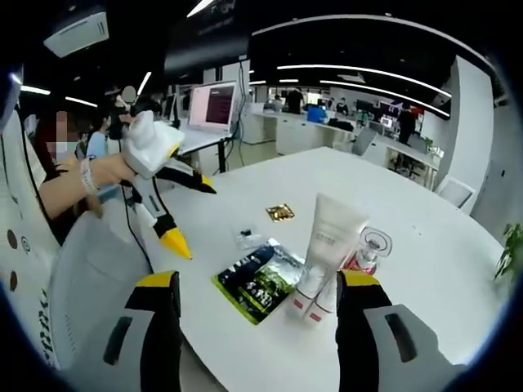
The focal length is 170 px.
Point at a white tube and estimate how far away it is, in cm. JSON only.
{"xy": [338, 224], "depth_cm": 16.6}
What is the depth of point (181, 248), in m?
0.200
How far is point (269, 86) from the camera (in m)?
4.545
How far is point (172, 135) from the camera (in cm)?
20.2
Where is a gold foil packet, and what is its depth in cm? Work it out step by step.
Pixel: (280, 212)
Endpoints: (269, 215), (292, 210)
Size in the image = √((292 − 269)² + (215 − 210)²) = 24 px
Real size ≈ 6.5 cm
Distance from the camera = focal length × real size ÷ size in the image = 170 × 6.5 ÷ 24 = 46.0 cm
